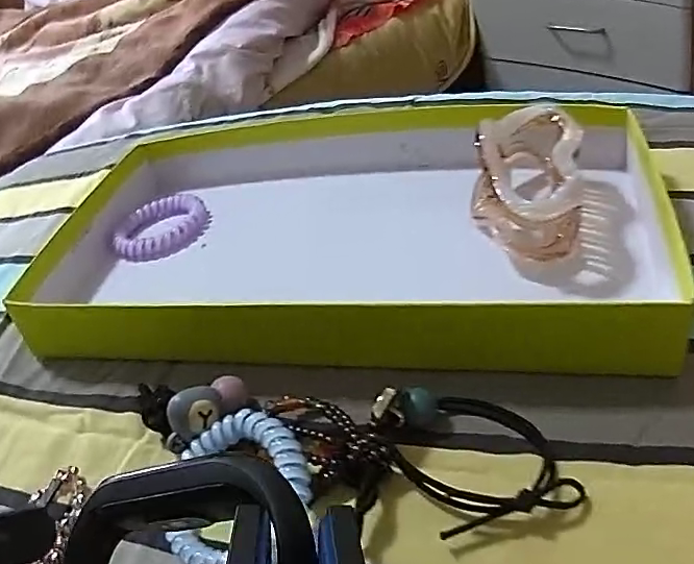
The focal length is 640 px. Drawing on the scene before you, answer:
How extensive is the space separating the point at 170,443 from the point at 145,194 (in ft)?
0.658

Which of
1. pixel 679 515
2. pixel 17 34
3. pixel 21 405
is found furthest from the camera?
pixel 17 34

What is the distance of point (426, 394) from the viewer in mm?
206

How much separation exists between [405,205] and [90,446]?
183 mm

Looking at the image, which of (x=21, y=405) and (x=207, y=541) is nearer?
(x=207, y=541)

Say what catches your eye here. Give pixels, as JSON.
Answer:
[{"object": "black watch band", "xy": [178, 500]}, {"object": "brown blanket", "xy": [43, 83]}]

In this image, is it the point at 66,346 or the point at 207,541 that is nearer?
the point at 207,541

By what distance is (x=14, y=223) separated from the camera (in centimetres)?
40.7

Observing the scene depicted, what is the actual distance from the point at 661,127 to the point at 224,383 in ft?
0.944

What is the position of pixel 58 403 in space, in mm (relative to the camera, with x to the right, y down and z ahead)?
(-122, 50, 250)

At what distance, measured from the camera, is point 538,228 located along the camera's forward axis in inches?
9.39

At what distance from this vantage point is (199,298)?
0.931ft

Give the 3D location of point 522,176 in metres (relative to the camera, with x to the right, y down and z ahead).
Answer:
(0.074, -0.045, 0.262)

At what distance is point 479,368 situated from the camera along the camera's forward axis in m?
0.220

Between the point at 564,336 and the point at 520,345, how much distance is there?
1.5 cm

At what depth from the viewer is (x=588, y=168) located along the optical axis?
0.313 metres

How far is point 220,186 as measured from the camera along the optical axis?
1.202ft

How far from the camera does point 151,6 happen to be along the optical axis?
1145mm
